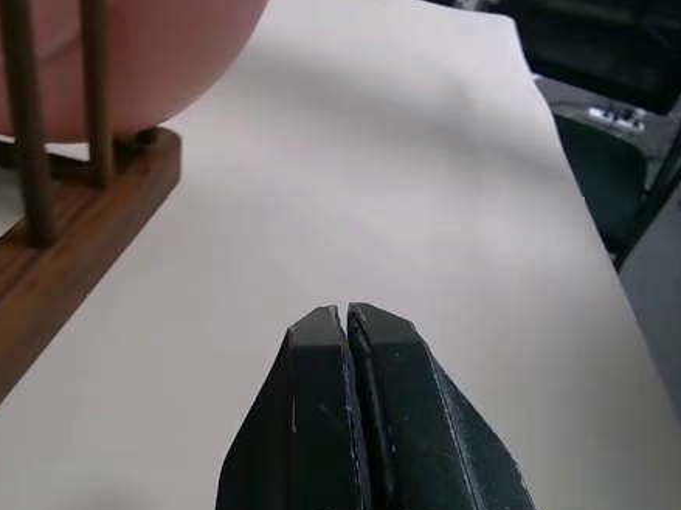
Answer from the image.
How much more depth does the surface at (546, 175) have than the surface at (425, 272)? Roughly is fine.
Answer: 10 cm.
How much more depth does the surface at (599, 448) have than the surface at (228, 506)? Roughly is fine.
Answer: 12 cm.
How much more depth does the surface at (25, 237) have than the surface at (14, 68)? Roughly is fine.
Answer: 3 cm.
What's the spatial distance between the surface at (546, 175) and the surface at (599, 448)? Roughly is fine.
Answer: 18 cm.
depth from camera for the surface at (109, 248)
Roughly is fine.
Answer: 19 cm.
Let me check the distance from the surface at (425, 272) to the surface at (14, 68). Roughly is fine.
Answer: 15 cm.
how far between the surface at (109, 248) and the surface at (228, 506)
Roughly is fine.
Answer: 15 cm.
